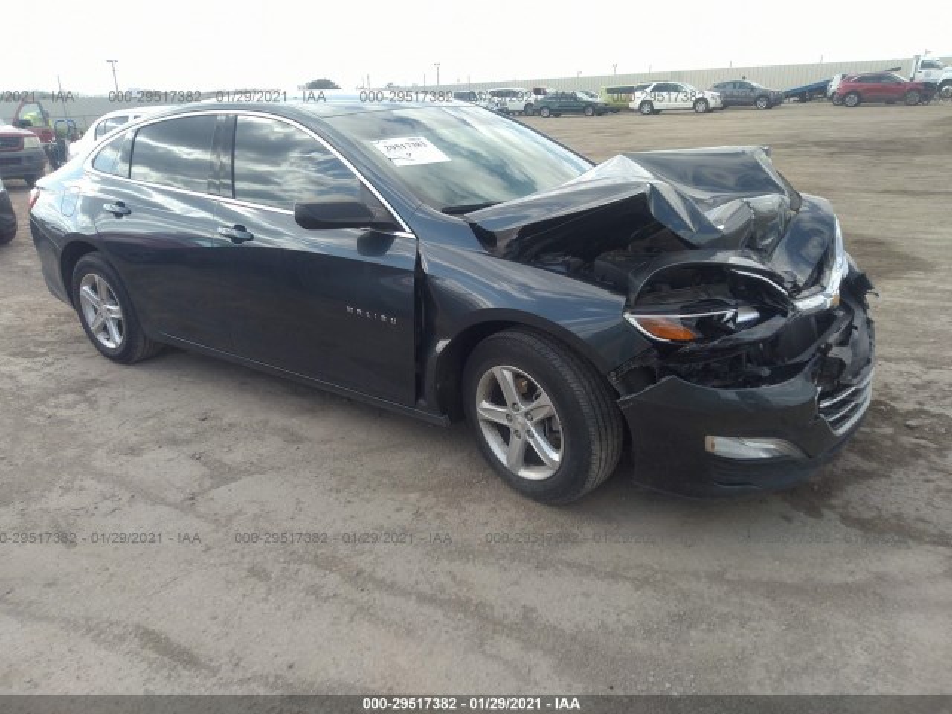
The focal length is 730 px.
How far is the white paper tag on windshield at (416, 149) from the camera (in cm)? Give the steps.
Opposite edges: (373, 143), (450, 160)
Actual size: about 39.9 cm
Size in the image = sqrt((450 - 373)^2 + (160 - 143)^2) = 79 px
Distance = focal length * actual size / size in the image = 730 * 39.9 / 79 = 368.7 cm
